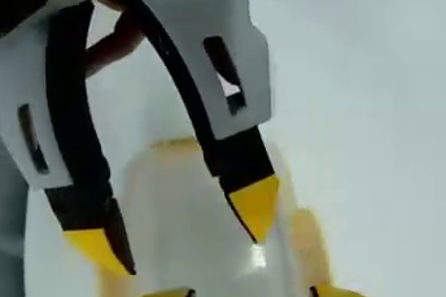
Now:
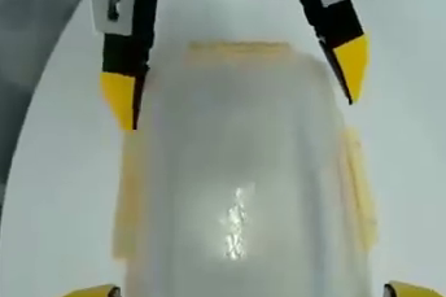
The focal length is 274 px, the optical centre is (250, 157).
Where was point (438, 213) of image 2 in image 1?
[412, 250]
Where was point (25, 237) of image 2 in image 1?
out of view
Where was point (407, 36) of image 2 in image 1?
[381, 60]
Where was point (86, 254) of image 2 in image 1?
out of view
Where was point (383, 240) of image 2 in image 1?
[352, 285]
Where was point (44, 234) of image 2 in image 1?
out of view
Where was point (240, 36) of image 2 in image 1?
hidden
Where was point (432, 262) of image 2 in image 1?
out of view
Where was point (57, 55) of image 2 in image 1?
hidden
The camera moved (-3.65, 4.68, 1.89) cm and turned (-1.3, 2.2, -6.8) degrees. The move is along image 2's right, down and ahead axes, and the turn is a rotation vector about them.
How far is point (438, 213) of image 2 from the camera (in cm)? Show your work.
Match in image 1: (412, 250)
Lens distortion: too large to triangulate
Estimated depth ≈ 19.6 cm
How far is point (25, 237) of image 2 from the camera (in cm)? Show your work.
Match in image 1: out of view, so can't triangulate
Estimated depth ≈ 16.2 cm
